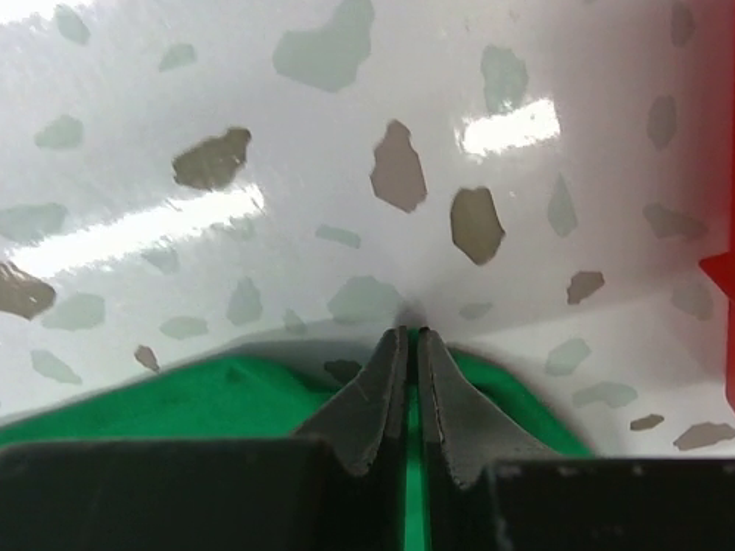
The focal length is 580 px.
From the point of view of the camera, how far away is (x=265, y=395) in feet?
0.507

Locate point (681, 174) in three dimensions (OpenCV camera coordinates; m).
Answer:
(0.073, -0.024, 0.129)

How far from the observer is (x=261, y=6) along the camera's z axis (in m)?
0.112

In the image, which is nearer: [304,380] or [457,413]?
[457,413]

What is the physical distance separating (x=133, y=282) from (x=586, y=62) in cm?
11.5

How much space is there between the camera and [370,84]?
0.392ft

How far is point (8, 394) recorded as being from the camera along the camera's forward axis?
162mm

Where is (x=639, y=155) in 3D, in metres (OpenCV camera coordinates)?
(0.062, -0.027, 0.127)

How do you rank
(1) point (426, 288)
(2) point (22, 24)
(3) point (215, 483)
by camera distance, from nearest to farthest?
(3) point (215, 483) < (2) point (22, 24) < (1) point (426, 288)

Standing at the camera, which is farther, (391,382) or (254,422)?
(254,422)

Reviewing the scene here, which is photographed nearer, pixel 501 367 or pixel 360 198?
pixel 360 198

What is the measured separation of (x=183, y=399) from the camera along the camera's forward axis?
0.520 ft

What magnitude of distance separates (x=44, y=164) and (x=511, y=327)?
0.379ft

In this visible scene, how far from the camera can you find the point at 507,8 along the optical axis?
0.111 metres

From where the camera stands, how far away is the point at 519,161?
0.128 metres

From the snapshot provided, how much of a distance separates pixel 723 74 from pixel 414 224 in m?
0.075

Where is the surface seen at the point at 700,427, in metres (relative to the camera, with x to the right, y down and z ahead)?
(0.104, 0.048, 0.173)

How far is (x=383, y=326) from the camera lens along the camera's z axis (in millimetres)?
151

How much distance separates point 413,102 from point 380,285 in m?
0.046

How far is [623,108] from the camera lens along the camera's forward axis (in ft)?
0.398

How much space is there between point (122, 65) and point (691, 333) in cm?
15.4

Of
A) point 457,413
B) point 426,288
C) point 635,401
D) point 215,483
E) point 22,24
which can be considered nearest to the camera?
point 215,483

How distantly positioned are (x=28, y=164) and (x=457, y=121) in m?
0.092
